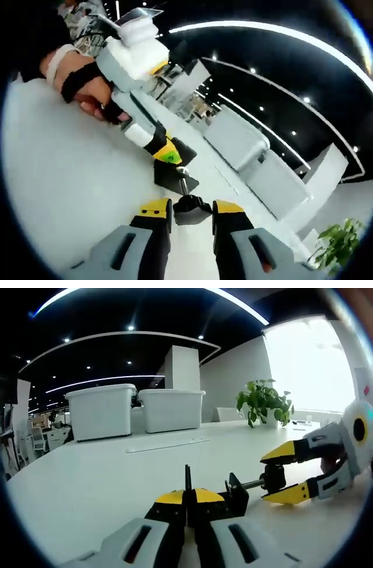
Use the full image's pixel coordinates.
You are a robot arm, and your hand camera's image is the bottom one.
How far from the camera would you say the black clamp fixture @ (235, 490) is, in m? Looks like 0.10 m.
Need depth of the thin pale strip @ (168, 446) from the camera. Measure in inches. 16 in from the camera.
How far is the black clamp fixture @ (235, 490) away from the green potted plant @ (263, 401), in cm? roughly 71 cm
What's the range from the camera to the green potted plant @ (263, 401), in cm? Roughly 64 cm.
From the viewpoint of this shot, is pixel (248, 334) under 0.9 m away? nope
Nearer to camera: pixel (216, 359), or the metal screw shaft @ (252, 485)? The metal screw shaft @ (252, 485) is closer.
